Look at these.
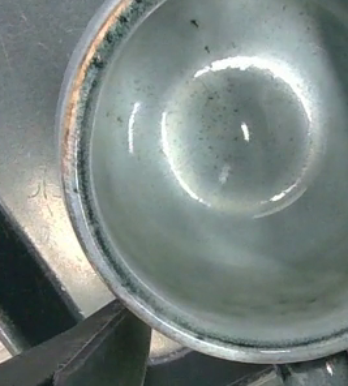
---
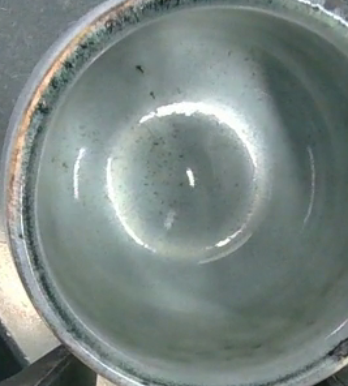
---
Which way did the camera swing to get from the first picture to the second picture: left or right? right
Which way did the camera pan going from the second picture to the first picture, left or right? left
